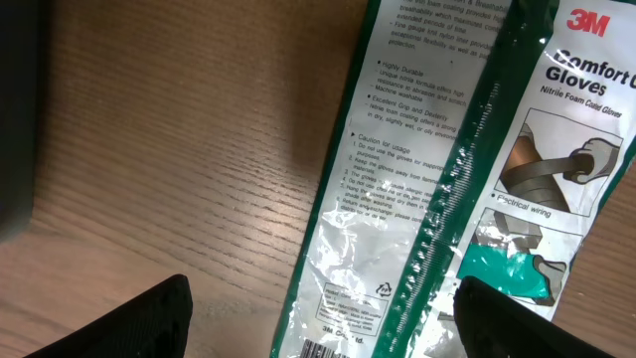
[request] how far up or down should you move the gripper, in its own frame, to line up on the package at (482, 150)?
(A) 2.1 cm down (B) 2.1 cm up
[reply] B
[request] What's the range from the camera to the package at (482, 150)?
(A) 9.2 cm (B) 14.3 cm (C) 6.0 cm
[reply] B
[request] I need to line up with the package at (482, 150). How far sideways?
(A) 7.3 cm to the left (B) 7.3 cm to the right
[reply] B
